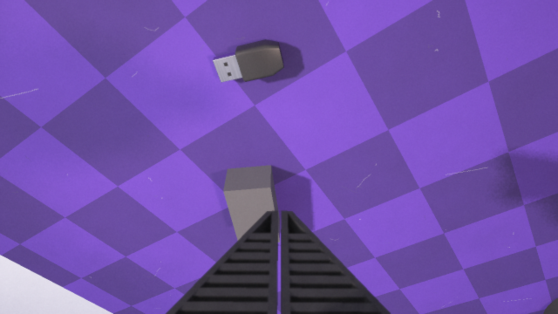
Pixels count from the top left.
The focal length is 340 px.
- How far is it from the fingertips to the plug? Round it.
- approximately 0.10 m
- How far is it from the fingertips to the block? Round it.
- approximately 0.11 m
- How far is it from the fingertips to pixel (550, 90)? Round it.
- approximately 0.18 m
- How far is it from the fingertips to pixel (364, 253)? Round it.
- approximately 0.20 m
